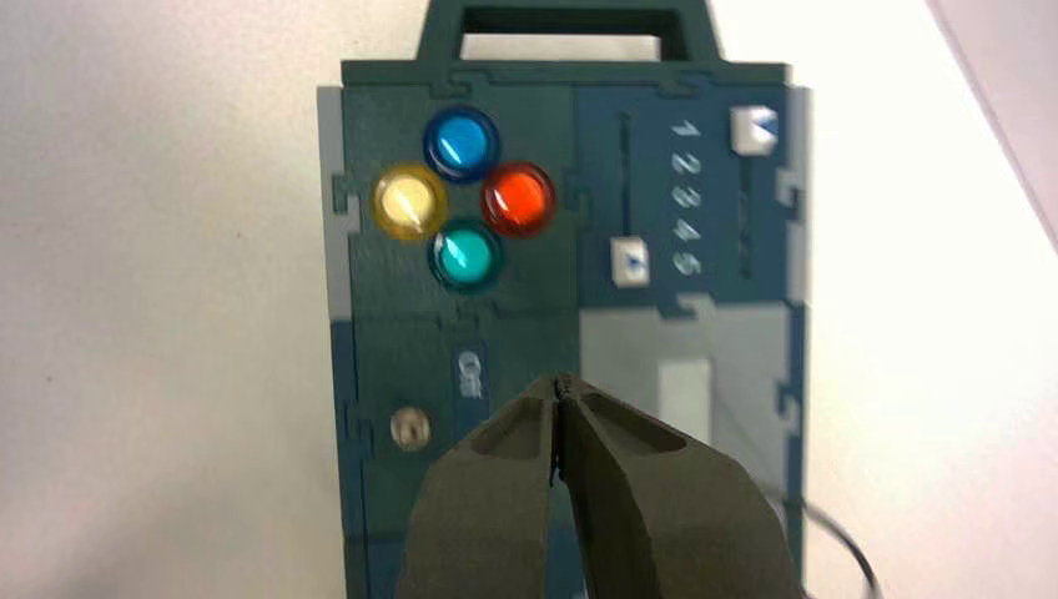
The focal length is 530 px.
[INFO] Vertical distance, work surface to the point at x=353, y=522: 3.4 inches
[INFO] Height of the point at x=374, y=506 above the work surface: 3.4 inches
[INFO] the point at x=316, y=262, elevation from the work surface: 0.0 inches
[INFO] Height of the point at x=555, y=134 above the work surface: 3.4 inches
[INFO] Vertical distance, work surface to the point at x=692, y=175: 3.4 inches
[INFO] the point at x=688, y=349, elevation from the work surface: 3.4 inches
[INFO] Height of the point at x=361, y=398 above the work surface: 3.4 inches
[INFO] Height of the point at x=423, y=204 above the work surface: 3.7 inches
